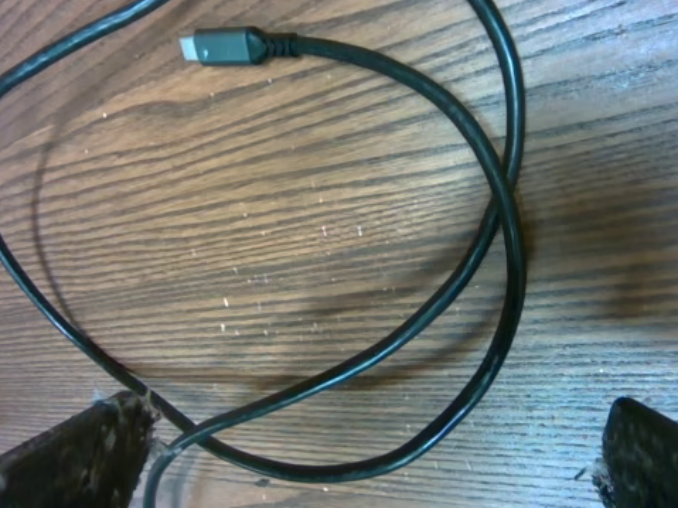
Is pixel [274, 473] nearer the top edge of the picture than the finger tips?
no
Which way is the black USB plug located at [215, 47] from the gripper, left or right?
left
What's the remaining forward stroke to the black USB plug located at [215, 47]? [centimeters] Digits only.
8.5
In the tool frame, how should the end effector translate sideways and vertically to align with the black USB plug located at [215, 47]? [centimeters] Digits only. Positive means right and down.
-5.3, -7.0
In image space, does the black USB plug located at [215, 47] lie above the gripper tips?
yes
